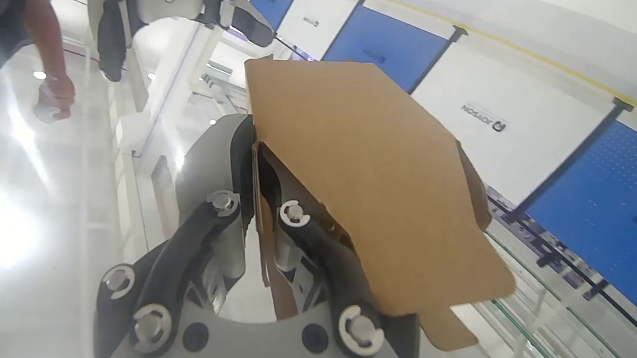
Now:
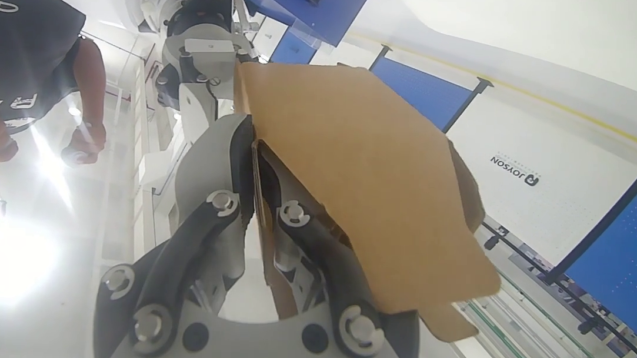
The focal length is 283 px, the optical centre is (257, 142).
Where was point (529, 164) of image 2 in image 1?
[497, 111]
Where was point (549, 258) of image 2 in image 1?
[512, 199]
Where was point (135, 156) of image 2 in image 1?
[111, 119]
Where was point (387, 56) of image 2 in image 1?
[365, 4]
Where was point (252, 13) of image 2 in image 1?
out of view
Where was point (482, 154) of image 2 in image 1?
[454, 104]
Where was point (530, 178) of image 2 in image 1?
[498, 124]
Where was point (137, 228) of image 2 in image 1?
[121, 191]
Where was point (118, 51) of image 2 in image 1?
[77, 5]
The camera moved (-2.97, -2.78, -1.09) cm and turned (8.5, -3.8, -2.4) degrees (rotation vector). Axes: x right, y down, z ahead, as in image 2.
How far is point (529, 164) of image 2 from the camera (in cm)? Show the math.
Same point in image 1: (497, 111)
Lens distortion: too large to triangulate
Depth by eye ≈ 236.5 cm
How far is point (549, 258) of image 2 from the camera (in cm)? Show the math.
Same point in image 1: (512, 199)
Lens distortion: too large to triangulate
Depth by eye ≈ 208.0 cm
